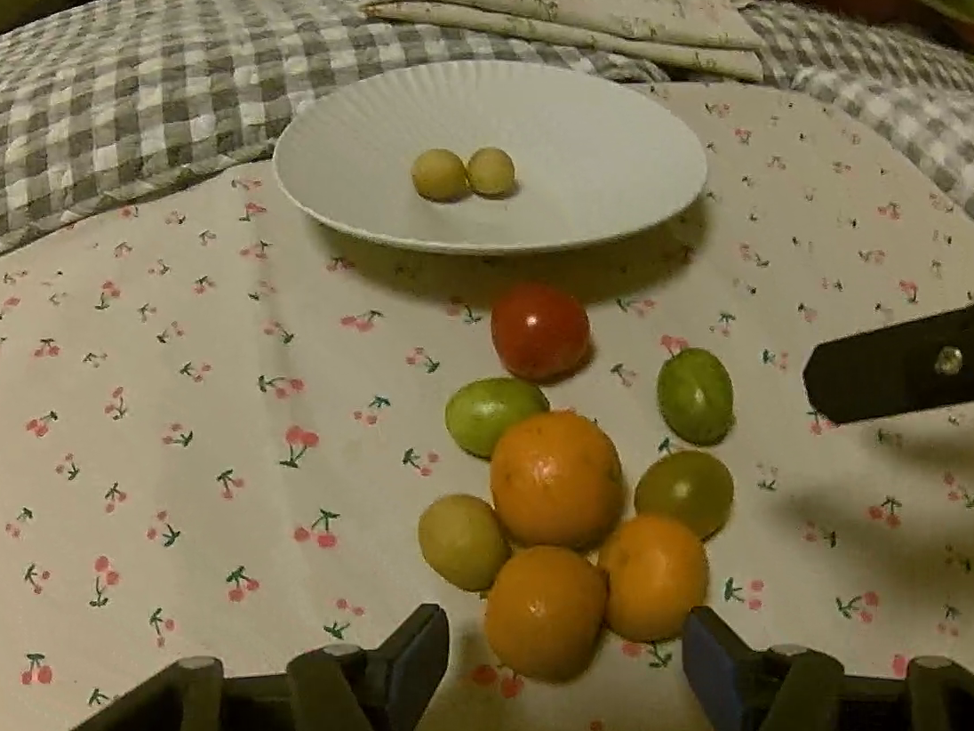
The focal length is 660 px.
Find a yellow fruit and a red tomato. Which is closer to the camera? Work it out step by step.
Yellow fruit: pixel (464, 541), depth ~ 18.4 cm
Red tomato: pixel (538, 329), depth ~ 23.5 cm
Compare the depths: 18.4 < 23.5
Closer to the camera: yellow fruit
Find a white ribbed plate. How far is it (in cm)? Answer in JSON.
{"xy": [575, 124], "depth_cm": 34.3}
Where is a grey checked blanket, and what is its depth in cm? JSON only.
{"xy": [69, 98], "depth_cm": 27.2}
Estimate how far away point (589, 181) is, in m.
0.325
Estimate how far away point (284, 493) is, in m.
0.208
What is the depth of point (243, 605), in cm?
18.2
